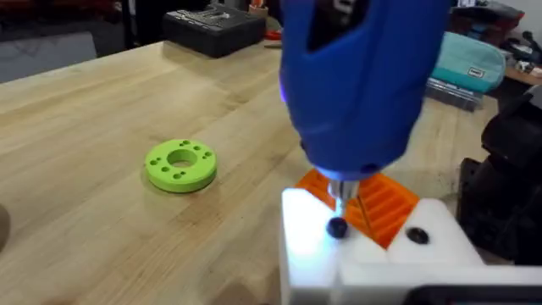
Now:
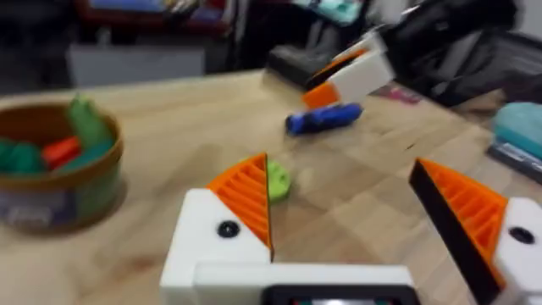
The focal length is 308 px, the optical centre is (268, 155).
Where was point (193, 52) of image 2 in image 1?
[78, 34]
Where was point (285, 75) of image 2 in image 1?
[188, 42]
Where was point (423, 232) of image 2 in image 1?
hidden
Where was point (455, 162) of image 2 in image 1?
hidden
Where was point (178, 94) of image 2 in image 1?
[60, 85]
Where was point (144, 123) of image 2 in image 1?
[19, 128]
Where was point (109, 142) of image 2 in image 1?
out of view
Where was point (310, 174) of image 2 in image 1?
[237, 144]
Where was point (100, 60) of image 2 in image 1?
out of view
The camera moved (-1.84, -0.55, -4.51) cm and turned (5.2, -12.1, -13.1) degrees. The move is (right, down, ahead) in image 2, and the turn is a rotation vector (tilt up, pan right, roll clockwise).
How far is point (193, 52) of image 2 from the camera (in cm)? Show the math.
In image 1: (78, 34)
Lens distortion: small
Without the rotation = (78, 34) rotated by (-5.2, 12.1, 13.1) degrees = (187, 46)
Parallax in x = 187 - 193 = -6 px, too small to triangulate
Depth by eye: about 157.9 cm
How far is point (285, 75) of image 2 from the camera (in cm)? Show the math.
In image 1: (188, 42)
Lens distortion: small
Without the rotation = (188, 42) rotated by (-5.2, 12.1, 13.1) degrees = (278, 68)
Parallax in x = 278 - 285 = -7 px, too small to triangulate
Depth by eye: about 81.3 cm
